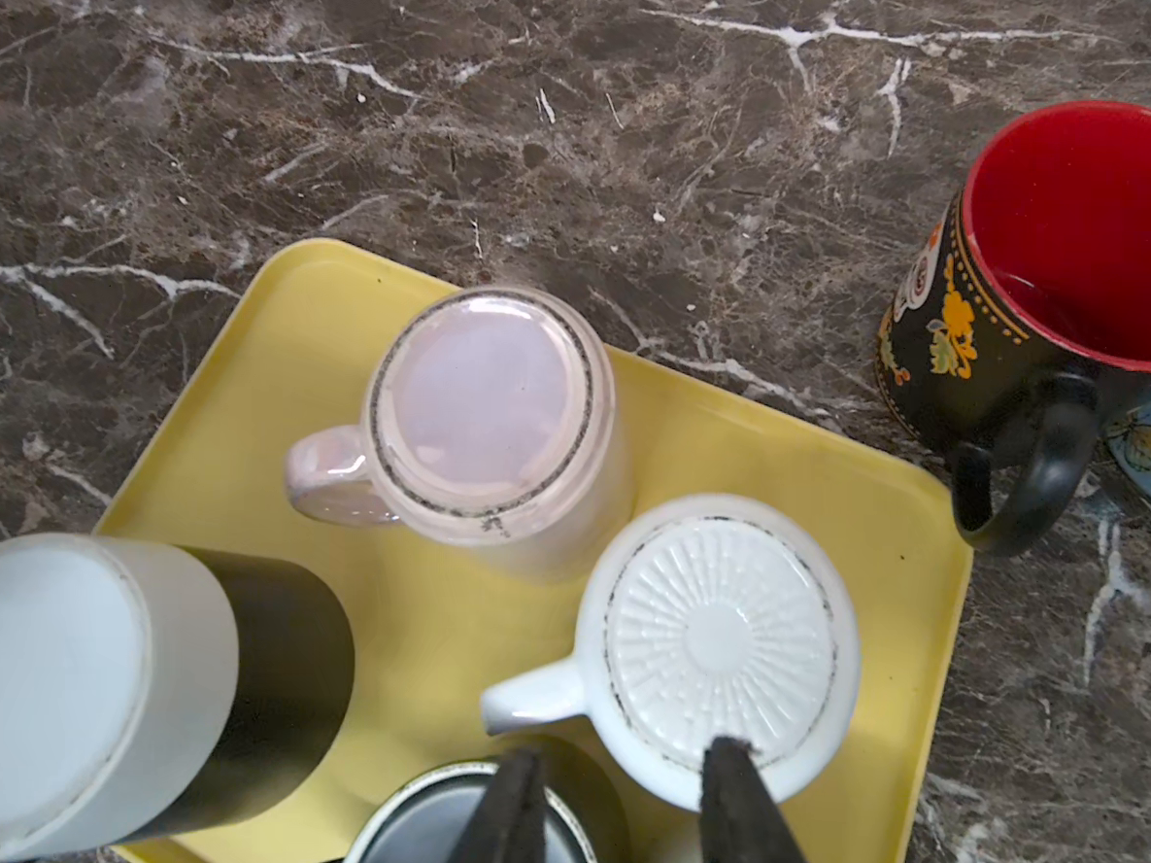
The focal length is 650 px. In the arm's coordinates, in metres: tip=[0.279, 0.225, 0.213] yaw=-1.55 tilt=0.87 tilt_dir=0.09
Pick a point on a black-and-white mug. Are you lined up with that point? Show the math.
Black-and-white mug: at (25, 695)
Going straight down, the gripper lands at: (645, 735)
Gap right in the image ≈ -0.145 m
Gap up in the image ≈ 0.011 m
Image right, in the arm's axes = (cos(yaw), sin(yaw)) = (cos(-1.55), sin(-1.55)) = (0.021, -1.000)
Image up, in the arm's axes = (-sin(yaw), cos(yaw)) = (1.000, 0.021)
Move = gap right × image right + gap up × image up = -0.145 × (0.021, -1.000) + 0.011 × (1.000, 0.021) = (0.008, 0.145) m
Goal = tip + move = (0.279, 0.225) + (0.008, 0.145) = (0.287, 0.370) m
Distance to move = √(0.008² + 0.145²) = 0.145 m
Lined up (within 0.02 m)? 0.145 ≥ 0.02, so no
